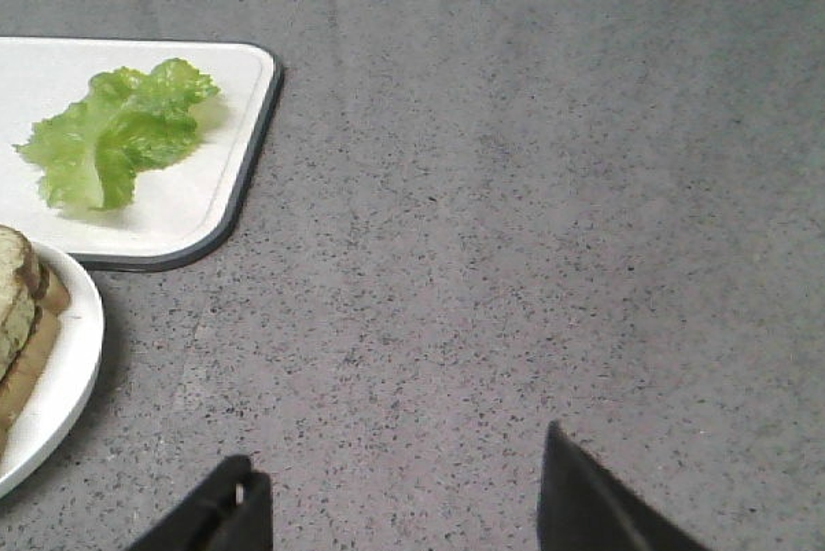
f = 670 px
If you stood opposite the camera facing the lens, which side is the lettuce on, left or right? right
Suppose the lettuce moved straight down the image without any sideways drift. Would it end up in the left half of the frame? yes
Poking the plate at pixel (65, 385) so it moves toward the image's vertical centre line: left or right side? left
